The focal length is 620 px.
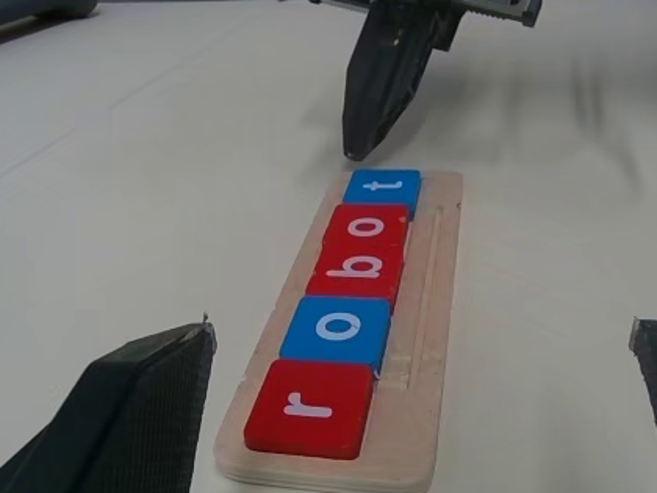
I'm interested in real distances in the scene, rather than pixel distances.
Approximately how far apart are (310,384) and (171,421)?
12.3 centimetres

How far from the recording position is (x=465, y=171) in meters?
0.334

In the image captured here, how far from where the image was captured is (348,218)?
0.948 ft

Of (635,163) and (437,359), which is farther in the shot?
(635,163)

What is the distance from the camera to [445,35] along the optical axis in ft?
1.090

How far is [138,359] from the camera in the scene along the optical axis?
0.081 meters

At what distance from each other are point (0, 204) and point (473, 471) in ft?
1.016

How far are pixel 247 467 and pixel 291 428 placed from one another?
0.017m

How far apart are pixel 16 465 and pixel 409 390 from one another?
0.506 ft

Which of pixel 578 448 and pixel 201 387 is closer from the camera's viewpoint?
pixel 201 387

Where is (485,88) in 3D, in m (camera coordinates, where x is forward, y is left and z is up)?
(0.422, -0.107, 0.108)

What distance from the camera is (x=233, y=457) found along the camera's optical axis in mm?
193

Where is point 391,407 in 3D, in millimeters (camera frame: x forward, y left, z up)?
(199, -21, -52)

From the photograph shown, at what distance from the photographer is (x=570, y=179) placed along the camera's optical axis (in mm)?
315

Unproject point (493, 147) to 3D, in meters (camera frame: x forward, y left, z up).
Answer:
(0.351, -0.094, 0.056)

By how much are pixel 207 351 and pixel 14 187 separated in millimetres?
330

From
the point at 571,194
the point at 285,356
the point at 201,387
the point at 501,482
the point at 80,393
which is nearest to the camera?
the point at 80,393

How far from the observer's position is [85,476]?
0.063 meters

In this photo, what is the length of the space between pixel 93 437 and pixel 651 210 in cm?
28.3

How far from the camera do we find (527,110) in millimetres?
387

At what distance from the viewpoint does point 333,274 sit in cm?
25.5

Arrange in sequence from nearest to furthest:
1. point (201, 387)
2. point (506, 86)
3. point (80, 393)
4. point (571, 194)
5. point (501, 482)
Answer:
1. point (80, 393)
2. point (201, 387)
3. point (501, 482)
4. point (571, 194)
5. point (506, 86)

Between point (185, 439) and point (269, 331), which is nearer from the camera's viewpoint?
point (185, 439)
